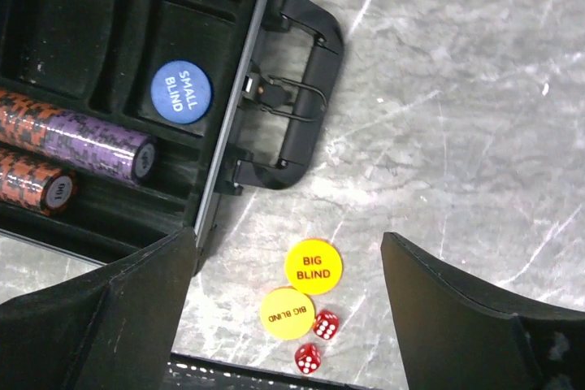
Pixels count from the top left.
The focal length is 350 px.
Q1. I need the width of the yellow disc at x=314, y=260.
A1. Looks like 4.8 centimetres.

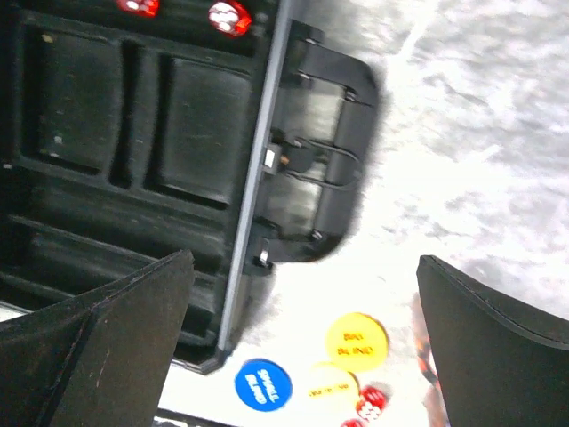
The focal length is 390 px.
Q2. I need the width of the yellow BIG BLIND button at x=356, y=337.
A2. Looks like 4.7 centimetres.

